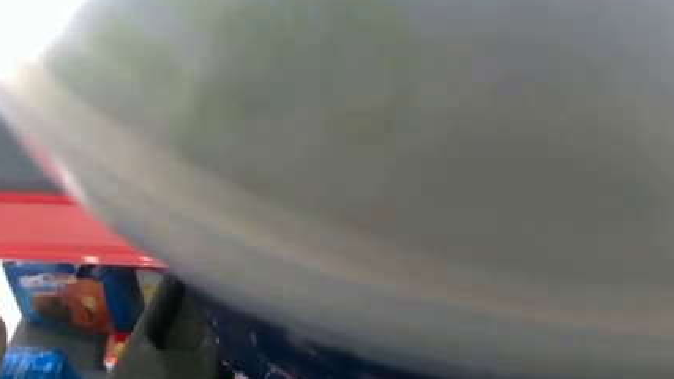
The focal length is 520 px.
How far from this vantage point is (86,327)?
63.2 centimetres

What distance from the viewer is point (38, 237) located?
0.27m

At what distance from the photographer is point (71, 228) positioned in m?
0.27

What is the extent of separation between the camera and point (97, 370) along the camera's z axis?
60.0 cm

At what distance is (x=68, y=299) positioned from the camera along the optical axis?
2.004 feet

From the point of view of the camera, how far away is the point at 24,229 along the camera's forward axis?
0.27 metres

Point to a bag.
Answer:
[423,168]

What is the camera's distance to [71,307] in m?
0.62
